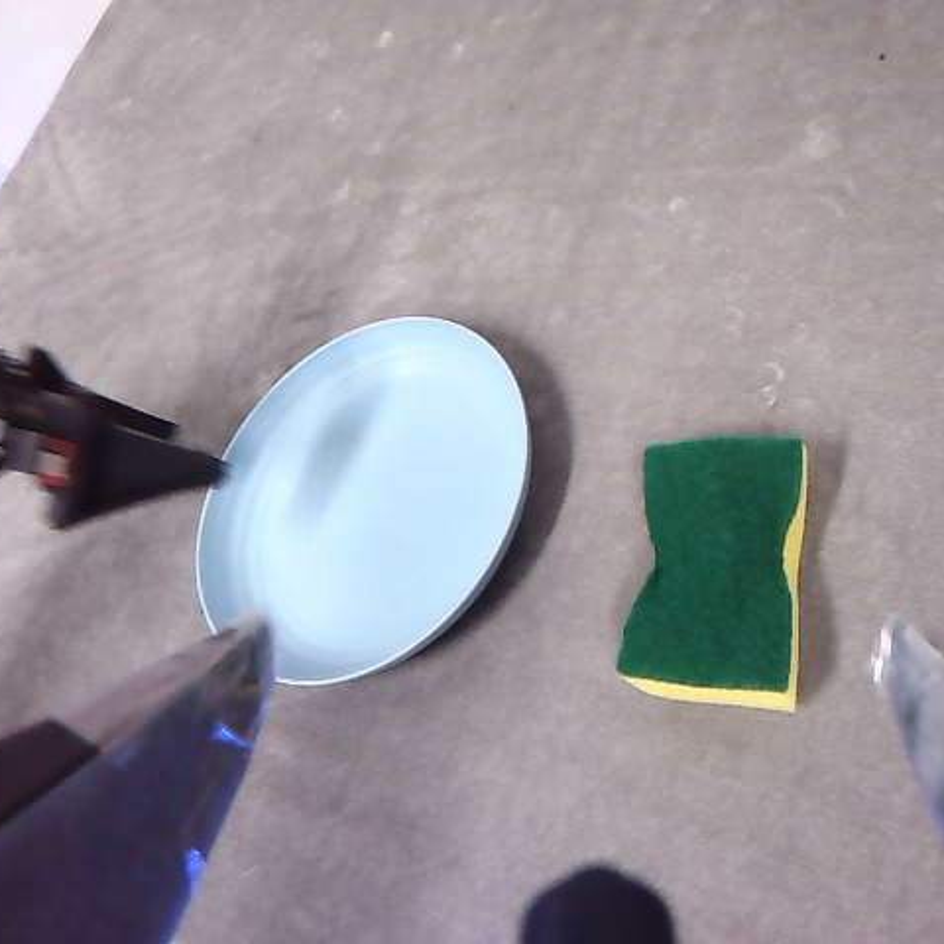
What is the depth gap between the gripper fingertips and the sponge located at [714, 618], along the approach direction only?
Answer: Along the tool axis, the sponge located at [714, 618] sits beyond the tool tip by 17.3cm.
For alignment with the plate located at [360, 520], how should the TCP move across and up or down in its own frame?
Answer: The sideways and vertical offset from the gripper's axis to the plate located at [360, 520] is 11.7cm to the left and 12.1cm down.
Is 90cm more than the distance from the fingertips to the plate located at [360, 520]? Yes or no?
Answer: yes
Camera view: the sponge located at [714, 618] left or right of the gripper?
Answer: Relative to my fingers, the sponge located at [714, 618] is on my right.
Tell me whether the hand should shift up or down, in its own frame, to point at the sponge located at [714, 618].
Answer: For pointing at the sponge located at [714, 618], the required vertical shift in the gripper's frame is down.
